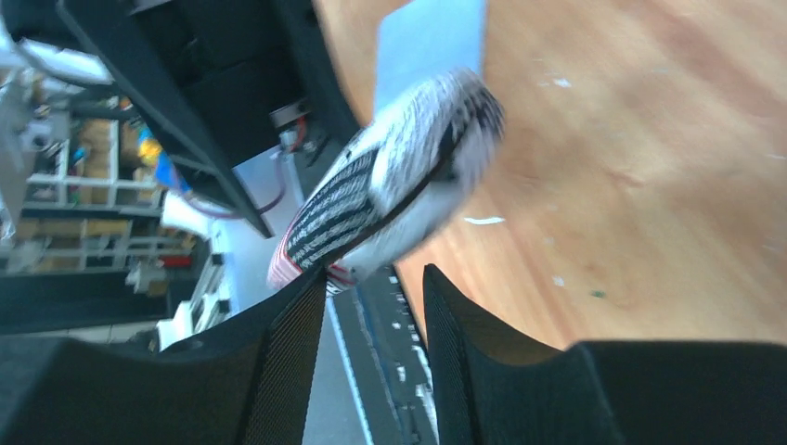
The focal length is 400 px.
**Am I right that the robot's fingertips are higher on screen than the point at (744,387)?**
yes

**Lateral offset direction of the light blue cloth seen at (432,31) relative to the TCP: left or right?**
right

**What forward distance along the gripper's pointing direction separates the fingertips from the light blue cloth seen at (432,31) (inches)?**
10.7

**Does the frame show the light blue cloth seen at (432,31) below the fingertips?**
no

